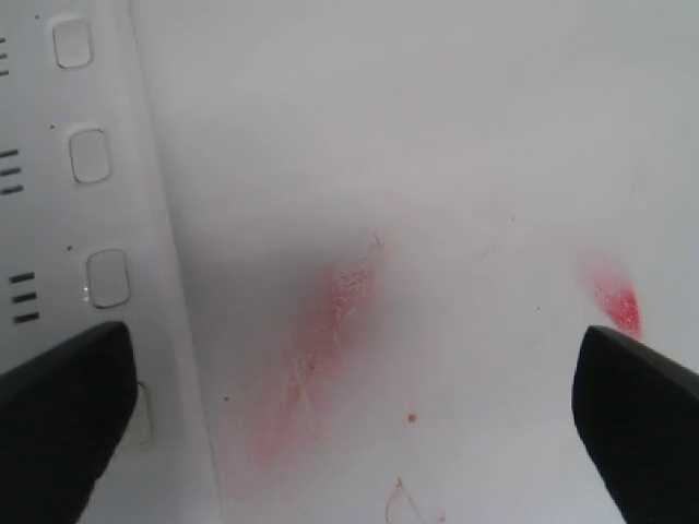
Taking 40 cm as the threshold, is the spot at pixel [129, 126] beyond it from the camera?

No.

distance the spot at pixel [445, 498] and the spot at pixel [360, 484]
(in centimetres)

2.9 cm.

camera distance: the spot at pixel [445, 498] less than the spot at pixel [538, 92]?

Yes.

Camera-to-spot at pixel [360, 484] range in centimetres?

18.7 cm.

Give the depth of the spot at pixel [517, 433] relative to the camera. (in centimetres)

19.2 cm.

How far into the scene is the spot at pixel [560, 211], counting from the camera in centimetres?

21.0 cm.

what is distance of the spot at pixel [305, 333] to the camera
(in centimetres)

19.7 cm.

